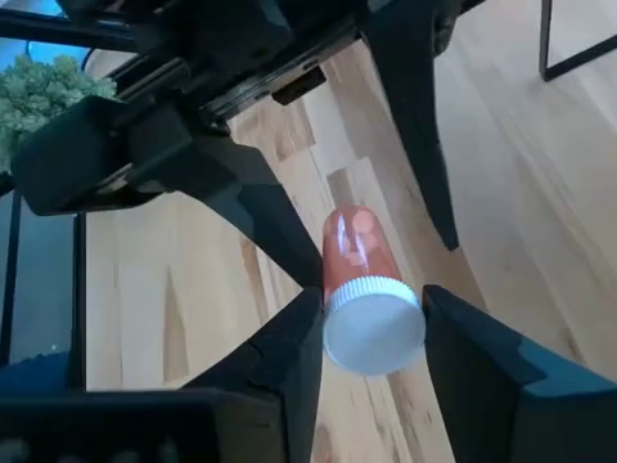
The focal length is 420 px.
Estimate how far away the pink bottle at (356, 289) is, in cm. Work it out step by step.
Real size ≈ 2.3 cm
Opposite edges: (325, 290), (412, 289)
Size in the image = √((412 - 325)² + (290 - 289)²) = 87 px
Depth = focal length · real size / size in the image = 420 · 2.3 / 87 = 11.1 cm
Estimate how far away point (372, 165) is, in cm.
37.4
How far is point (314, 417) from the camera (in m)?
0.09
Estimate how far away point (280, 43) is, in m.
0.12
